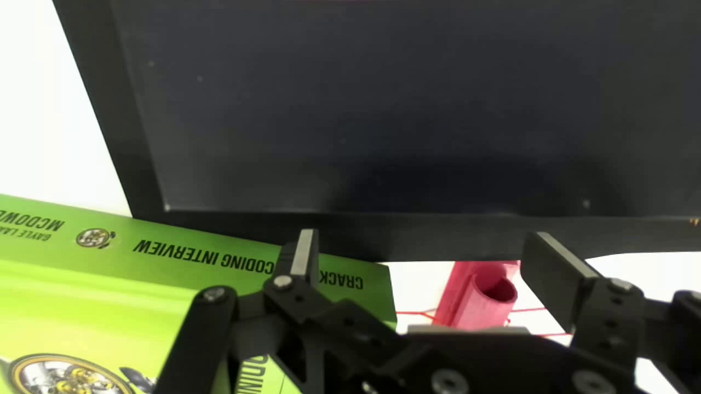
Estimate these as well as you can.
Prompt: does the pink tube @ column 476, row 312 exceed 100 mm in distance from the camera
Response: Yes

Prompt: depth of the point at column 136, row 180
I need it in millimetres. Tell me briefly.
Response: Around 192 mm.

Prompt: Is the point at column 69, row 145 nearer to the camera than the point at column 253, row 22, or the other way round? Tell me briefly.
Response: Should be the point at column 253, row 22.

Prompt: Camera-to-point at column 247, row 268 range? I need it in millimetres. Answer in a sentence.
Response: The point at column 247, row 268 sits about 193 mm away.

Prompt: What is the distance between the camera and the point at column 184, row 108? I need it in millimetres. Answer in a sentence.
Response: I'd estimate 172 mm.

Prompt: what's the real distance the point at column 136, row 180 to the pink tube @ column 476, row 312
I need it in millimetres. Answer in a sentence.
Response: It comes to 202 mm.

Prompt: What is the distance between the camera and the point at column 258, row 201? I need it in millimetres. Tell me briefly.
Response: Roughly 199 mm.

